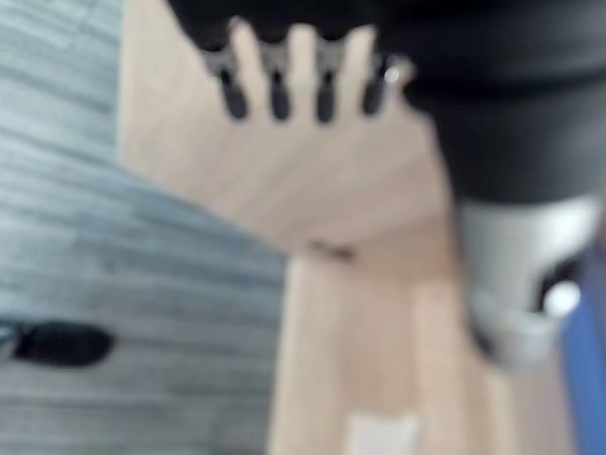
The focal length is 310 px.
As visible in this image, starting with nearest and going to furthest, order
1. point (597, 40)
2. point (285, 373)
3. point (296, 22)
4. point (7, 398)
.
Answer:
point (597, 40) < point (296, 22) < point (7, 398) < point (285, 373)

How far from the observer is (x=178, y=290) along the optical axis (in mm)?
556

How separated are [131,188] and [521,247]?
586mm

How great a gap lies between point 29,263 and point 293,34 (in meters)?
0.48

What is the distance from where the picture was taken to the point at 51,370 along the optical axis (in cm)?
44.8

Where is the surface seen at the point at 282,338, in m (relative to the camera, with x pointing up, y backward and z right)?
(-0.228, -0.622, -0.041)

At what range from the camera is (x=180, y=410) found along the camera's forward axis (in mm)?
532

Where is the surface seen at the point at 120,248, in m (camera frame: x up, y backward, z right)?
(-0.036, -0.519, -0.301)

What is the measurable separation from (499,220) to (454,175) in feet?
0.04

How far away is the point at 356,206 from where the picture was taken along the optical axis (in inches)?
18.82

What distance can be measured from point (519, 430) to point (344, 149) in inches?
16.28

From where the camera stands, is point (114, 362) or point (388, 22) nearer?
point (388, 22)

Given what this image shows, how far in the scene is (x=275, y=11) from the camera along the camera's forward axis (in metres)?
0.07

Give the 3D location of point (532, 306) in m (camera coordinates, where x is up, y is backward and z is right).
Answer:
(-0.019, -0.073, 0.056)

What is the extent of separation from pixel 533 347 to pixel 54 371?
59.1 cm

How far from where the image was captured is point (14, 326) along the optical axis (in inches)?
17.06

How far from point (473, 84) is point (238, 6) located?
0.06 m

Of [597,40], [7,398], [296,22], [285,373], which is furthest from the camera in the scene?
[285,373]

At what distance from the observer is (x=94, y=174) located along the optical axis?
20.32 inches

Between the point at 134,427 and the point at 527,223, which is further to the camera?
the point at 134,427

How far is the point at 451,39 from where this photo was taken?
51 millimetres

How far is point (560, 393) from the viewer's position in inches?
15.12

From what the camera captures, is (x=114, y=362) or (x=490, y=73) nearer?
(x=490, y=73)
